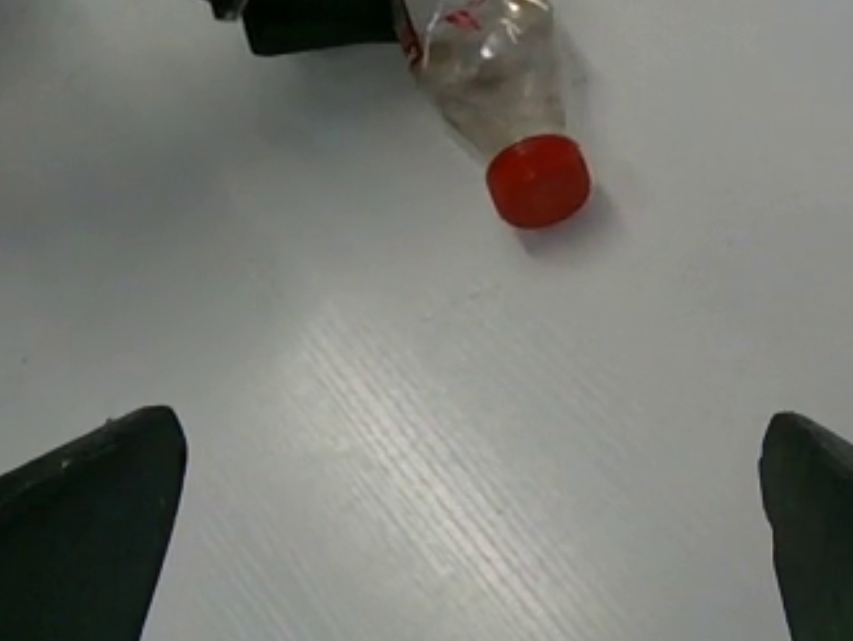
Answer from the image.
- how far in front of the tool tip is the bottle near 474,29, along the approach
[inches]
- Approximately 11.1in.
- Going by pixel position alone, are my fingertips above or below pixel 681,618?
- Above.
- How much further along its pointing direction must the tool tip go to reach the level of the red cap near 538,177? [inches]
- Approximately 8.5in.
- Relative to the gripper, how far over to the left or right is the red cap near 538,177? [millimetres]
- Right by 17mm.
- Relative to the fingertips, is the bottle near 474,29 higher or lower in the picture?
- Higher.
